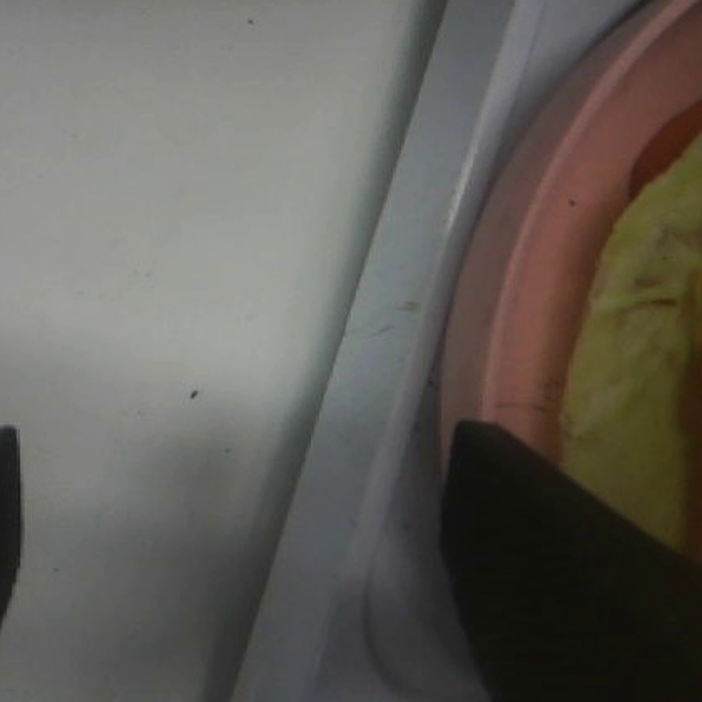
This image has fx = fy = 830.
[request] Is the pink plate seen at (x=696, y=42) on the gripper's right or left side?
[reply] Right.
